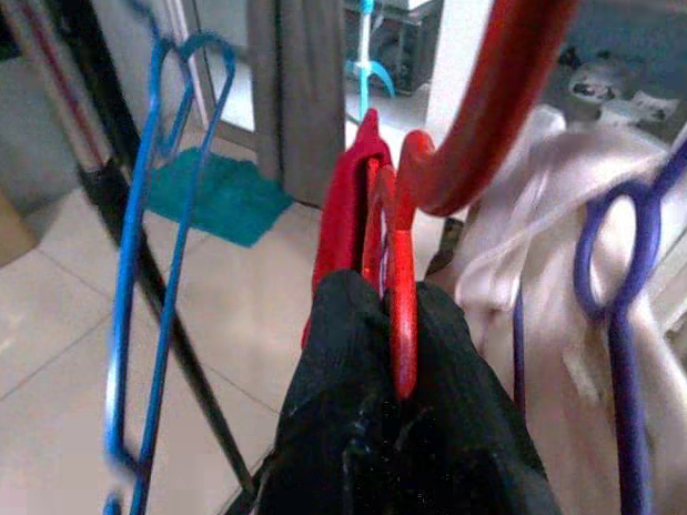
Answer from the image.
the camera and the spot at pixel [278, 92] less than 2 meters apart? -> yep
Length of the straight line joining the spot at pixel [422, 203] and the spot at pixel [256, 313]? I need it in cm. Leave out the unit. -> 90.4
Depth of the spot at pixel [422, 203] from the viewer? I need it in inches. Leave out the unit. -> 2.5
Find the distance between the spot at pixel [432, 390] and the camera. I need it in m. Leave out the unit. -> 0.064
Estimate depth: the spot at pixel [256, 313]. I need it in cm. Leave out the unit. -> 93.8
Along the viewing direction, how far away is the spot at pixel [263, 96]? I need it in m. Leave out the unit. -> 0.985
